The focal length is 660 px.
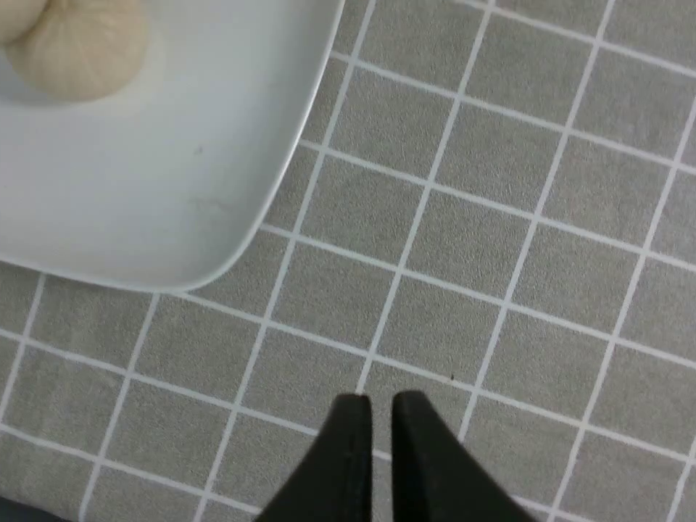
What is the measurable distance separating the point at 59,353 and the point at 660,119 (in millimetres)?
279

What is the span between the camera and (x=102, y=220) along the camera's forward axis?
10.87 inches

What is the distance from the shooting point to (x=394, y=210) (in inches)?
11.30

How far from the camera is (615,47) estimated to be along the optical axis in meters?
0.288

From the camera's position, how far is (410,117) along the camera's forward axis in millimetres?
288

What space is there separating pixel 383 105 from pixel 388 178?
0.105 feet

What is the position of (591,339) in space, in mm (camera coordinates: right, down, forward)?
(106, 34, 285)

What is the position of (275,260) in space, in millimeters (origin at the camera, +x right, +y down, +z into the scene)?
(-32, 0, 286)

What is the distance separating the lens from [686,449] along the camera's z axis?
0.284 m

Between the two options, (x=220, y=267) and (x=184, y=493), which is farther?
(x=184, y=493)

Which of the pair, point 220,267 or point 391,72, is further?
point 391,72

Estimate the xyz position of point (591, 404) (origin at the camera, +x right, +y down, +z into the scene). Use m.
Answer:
(0.106, 0.062, 0.285)

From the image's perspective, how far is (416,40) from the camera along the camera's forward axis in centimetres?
28.9

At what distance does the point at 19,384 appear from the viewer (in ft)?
0.937

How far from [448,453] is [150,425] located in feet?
0.731

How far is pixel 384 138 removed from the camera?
0.288 metres

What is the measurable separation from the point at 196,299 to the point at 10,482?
0.113 metres

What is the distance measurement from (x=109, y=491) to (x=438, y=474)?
0.790ft

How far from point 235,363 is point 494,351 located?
0.113m

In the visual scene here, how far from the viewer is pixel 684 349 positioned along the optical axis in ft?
0.936

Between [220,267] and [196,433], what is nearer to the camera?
[220,267]
